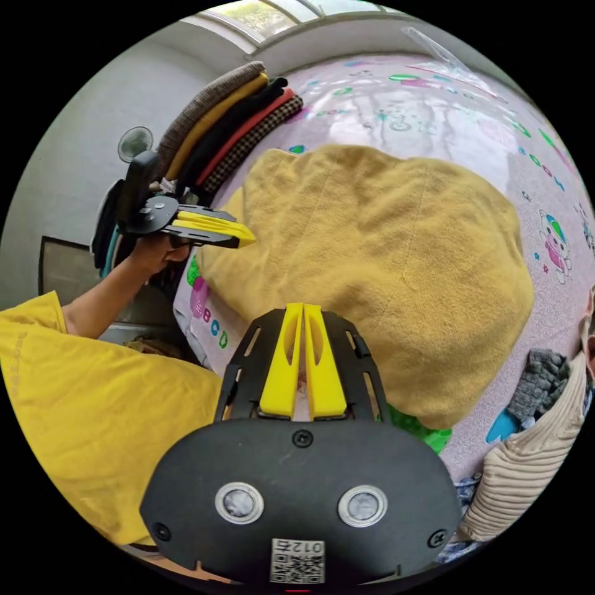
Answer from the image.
Need the farther of point (250, 400) and point (416, 215) from the camera. Reply in plain English.
Point (416, 215) is deeper.
Check whether the distance from the camera to point (421, 274) is below 11 in. Reply YES or NO.
YES.
What depth does the camera see point (362, 173) at? Reply in plain English.
The depth is 8.7 in.
What distance separates point (249, 196) from the camera? Reply in plain English.
Approximately 13.7 in.
